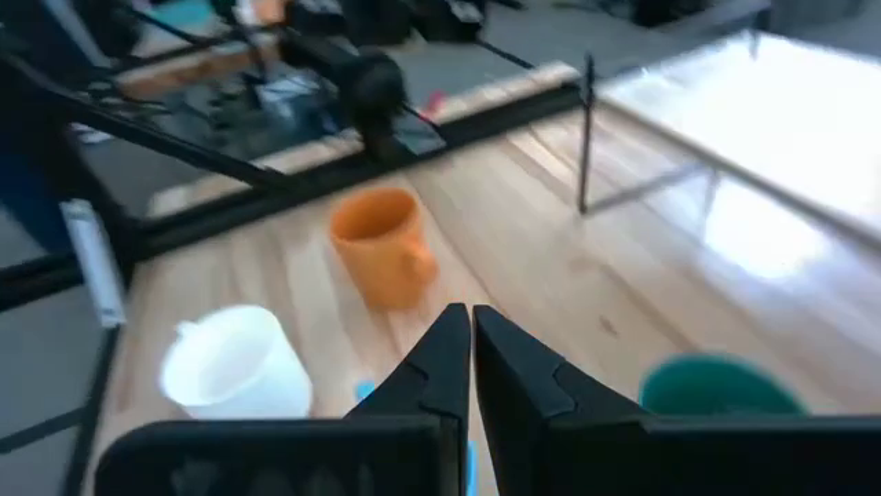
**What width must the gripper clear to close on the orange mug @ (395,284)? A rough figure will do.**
8 cm.

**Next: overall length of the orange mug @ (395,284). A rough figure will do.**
12 cm.

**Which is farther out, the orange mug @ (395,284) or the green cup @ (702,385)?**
The orange mug.

